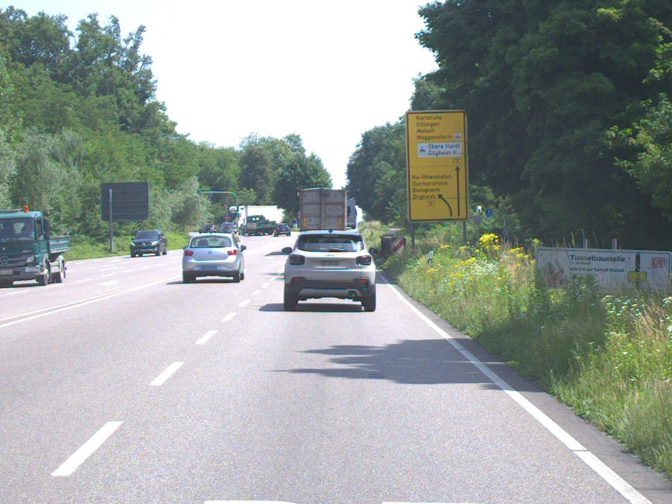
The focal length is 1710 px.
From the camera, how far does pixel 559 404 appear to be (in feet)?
49.2

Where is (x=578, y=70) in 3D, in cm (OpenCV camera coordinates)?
(726, -543, 5117)

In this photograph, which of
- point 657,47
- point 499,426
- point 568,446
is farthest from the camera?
point 657,47

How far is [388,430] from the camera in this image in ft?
42.5

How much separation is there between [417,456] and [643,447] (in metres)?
1.57

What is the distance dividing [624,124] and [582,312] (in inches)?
1256

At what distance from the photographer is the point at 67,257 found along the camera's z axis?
58299 millimetres

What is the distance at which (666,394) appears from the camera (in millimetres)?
12591

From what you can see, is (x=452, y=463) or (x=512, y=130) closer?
(x=452, y=463)

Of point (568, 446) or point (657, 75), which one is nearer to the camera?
point (568, 446)

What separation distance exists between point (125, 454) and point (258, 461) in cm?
90

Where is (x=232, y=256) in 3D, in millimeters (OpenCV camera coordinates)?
(-2909, 134, 48157)

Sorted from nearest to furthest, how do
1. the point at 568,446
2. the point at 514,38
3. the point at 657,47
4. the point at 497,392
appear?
the point at 568,446, the point at 497,392, the point at 657,47, the point at 514,38

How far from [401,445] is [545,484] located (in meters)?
1.87

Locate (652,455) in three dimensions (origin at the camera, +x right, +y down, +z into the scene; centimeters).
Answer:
(213, 136, 1147)

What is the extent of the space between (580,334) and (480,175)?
41467 millimetres

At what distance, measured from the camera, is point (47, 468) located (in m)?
10.8

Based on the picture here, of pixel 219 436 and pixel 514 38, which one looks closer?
pixel 219 436

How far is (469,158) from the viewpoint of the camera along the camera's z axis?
2305 inches

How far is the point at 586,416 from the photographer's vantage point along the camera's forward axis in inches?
553

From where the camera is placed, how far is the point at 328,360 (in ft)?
64.3

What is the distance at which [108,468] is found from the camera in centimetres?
1081

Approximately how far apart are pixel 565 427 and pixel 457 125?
45797mm
